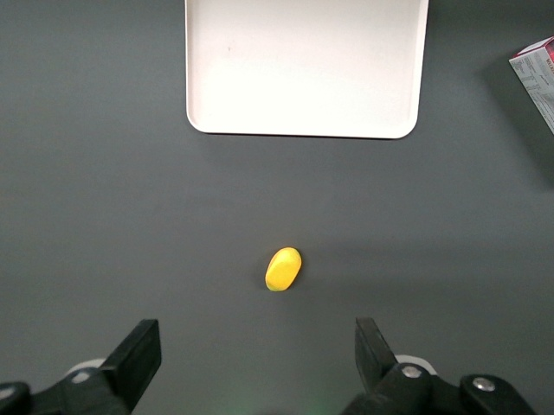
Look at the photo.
What depth does the camera see the spot at pixel column 404, row 288 at?
The depth is 600mm.
350mm — is the spot at pixel column 93, row 294 closer than that to the camera?
No.
how far apart the spot at pixel column 490, row 341 and the spot at pixel column 93, row 294
~744mm
Which has the larger distance to the camera, the spot at pixel column 490, row 341 or the spot at pixel column 401, row 375?
The spot at pixel column 490, row 341 is further.
Looking at this photo, what's the depth of the spot at pixel column 8, row 198?
The depth is 609mm.
Would you say the spot at pixel column 195, row 340 lies more than 1300mm from where the camera is?
No.
Is the spot at pixel column 292, row 273 nearer than 1000mm to the camera or not?
Yes.
